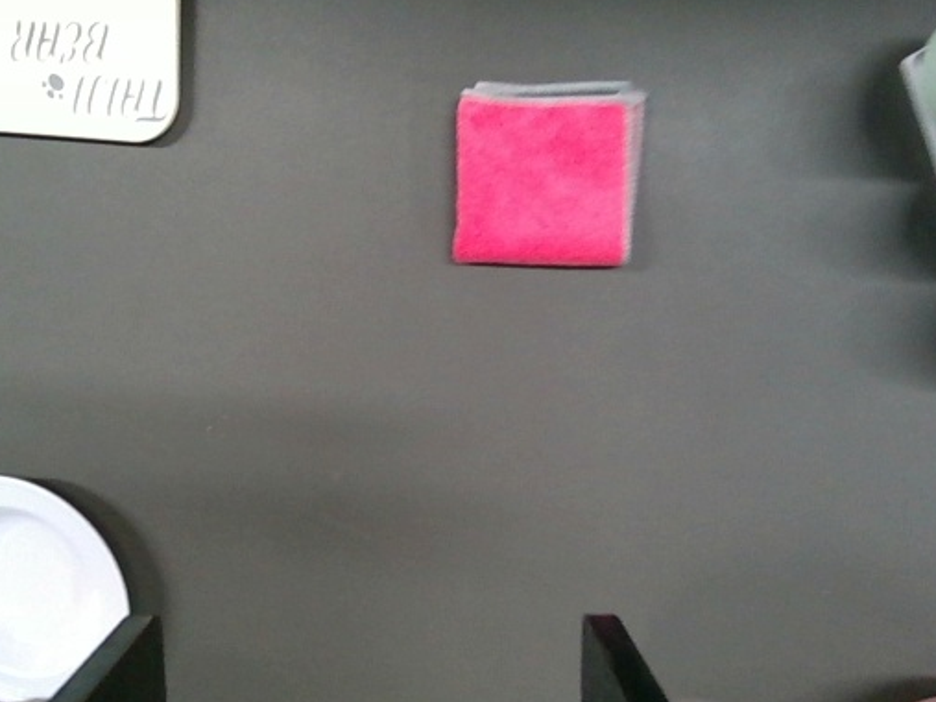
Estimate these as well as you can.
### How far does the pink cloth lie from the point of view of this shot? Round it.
~48 cm.

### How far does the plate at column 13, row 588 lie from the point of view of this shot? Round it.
~64 cm.

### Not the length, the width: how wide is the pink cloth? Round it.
~12 cm.

